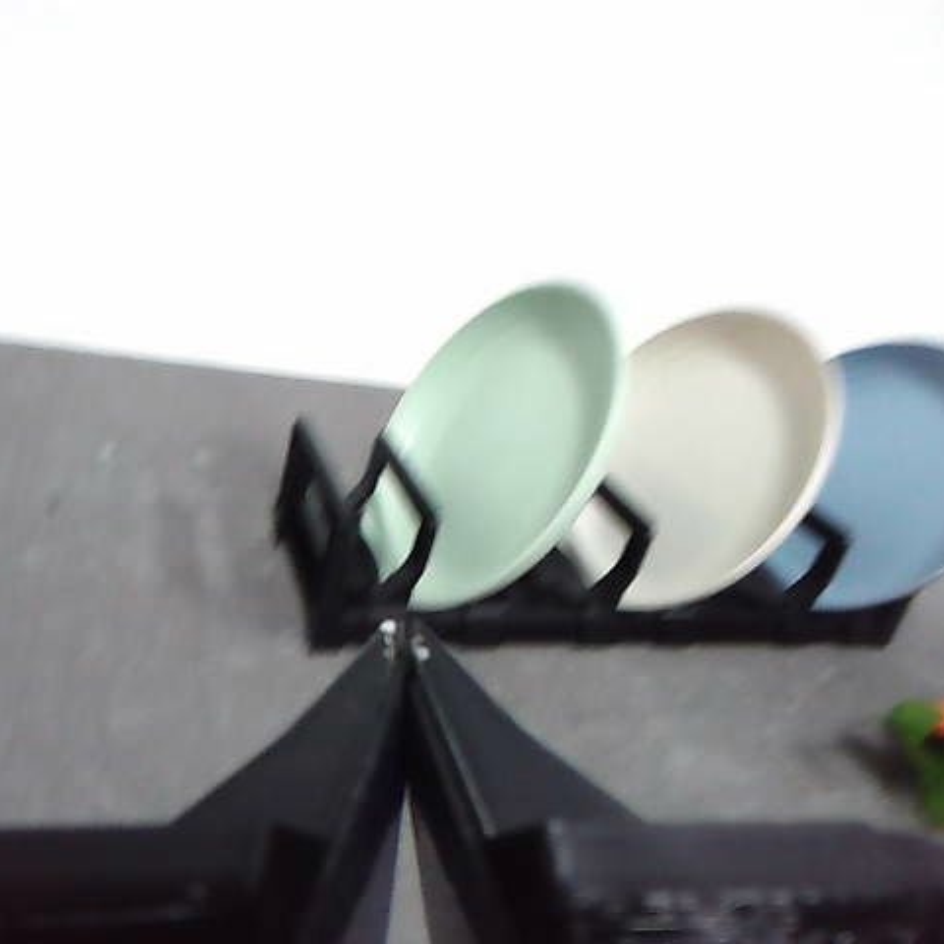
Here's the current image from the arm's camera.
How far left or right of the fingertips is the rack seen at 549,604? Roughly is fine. Roughly 9 centimetres right for the rack seen at 549,604.
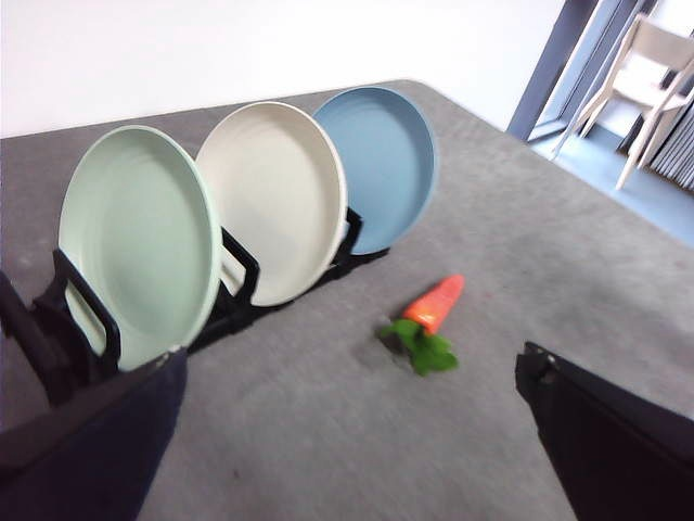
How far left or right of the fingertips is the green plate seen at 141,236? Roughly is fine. Roughly 19 centimetres left for the green plate seen at 141,236.
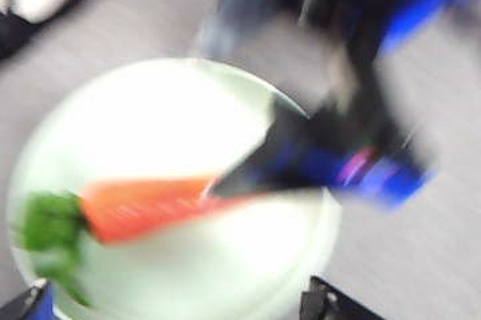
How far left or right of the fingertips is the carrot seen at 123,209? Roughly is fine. Roughly 3 centimetres left for the carrot seen at 123,209.
